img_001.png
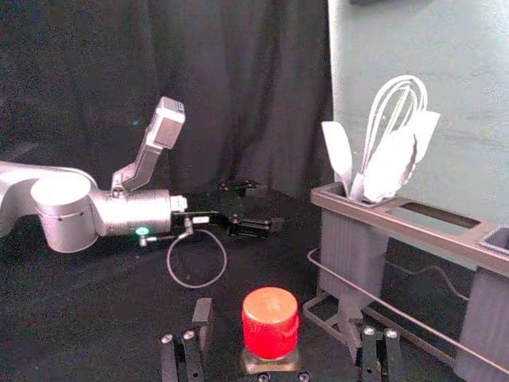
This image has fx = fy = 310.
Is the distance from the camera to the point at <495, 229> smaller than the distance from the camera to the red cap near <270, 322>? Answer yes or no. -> No.
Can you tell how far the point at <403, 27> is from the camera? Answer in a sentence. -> The point at <403, 27> sits about 75.9 centimetres away.
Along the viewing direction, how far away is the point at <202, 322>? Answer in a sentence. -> The camera is 14.4 centimetres from the point at <202, 322>.
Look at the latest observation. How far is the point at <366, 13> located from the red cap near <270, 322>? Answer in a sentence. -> It's about 91.0 centimetres.
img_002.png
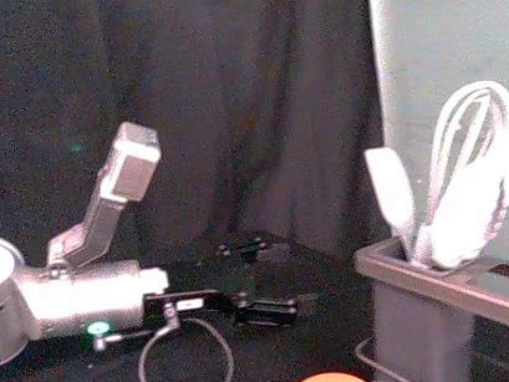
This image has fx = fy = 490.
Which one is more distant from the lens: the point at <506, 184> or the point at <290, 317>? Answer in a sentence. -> The point at <290, 317> is more distant.
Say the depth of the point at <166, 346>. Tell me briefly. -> 54.3 centimetres.
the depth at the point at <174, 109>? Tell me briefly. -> Roughly 86.4 centimetres from the viewpoint.
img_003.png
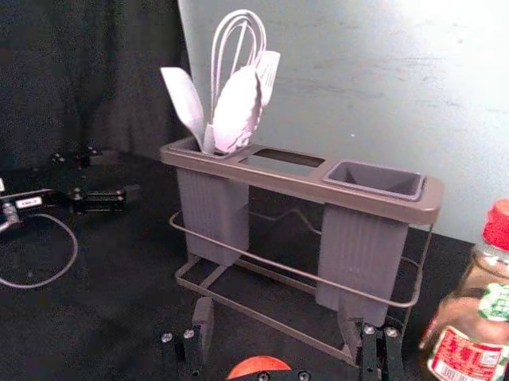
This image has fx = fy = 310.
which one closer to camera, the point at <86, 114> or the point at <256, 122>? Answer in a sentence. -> The point at <256, 122> is in front.
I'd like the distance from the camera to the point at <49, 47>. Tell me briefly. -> 68.2 centimetres, roughly.
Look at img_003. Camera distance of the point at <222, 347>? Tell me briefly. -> 28.9 centimetres or so.
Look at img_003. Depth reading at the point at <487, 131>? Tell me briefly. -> 61.2 centimetres.
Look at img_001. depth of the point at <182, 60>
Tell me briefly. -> 78.2 centimetres.
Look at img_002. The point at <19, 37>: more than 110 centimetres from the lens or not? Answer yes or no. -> No.
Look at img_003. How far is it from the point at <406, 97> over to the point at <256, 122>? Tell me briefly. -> Estimated: 52.9 centimetres.
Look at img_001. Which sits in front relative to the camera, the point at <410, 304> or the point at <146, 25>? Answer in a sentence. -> The point at <410, 304> is closer.
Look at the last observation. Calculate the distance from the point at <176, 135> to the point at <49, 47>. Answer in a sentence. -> I get 36.0 centimetres.
